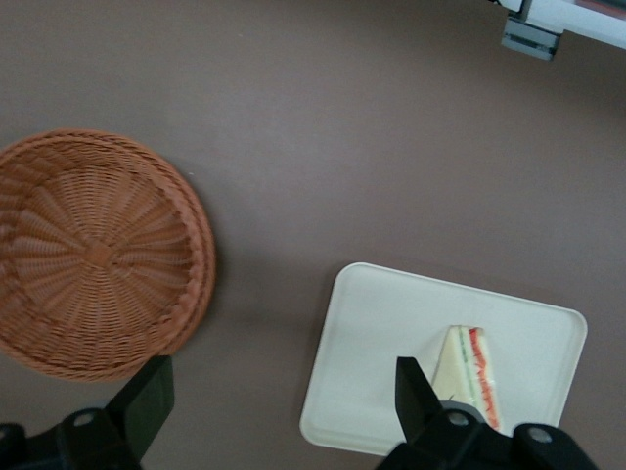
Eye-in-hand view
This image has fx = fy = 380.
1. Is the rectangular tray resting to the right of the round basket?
Yes, it is.
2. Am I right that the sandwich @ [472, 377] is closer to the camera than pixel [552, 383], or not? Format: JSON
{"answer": true}
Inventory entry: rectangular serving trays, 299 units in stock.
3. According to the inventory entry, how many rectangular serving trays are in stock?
The inventory entry states that 299 units are in stock.
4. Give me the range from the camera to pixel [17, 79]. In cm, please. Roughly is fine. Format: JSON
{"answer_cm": 45}
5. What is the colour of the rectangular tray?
White
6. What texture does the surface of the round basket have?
The basket has a woven texture, with strands radiating from its centre.
